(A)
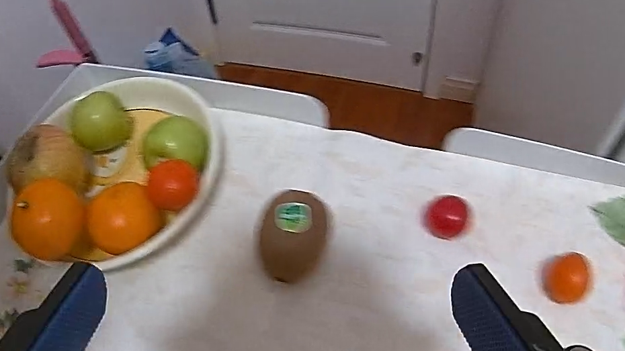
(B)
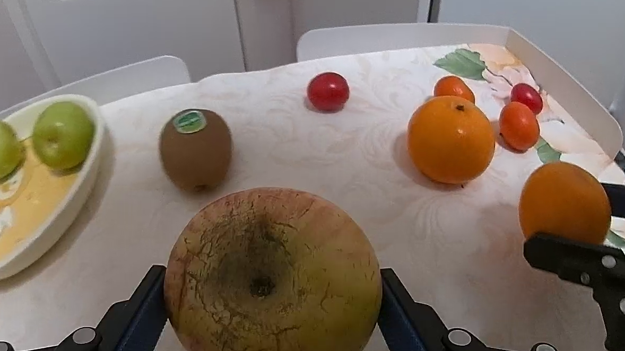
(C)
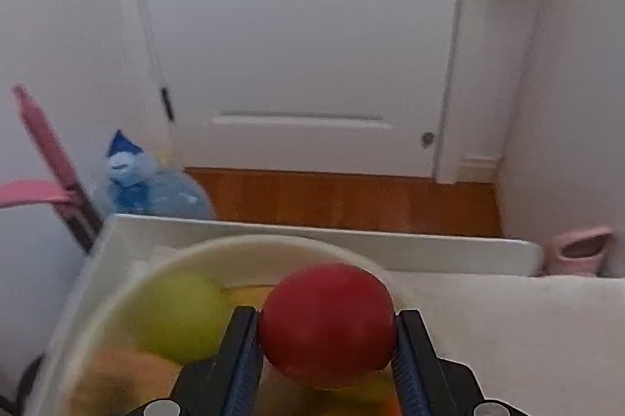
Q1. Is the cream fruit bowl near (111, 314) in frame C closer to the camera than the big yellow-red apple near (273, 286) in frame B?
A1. no

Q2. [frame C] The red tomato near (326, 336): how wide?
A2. about 3.1 centimeters

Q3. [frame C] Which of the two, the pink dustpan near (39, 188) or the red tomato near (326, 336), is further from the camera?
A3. the pink dustpan

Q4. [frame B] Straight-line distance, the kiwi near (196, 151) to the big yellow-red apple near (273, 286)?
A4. about 12.2 centimeters

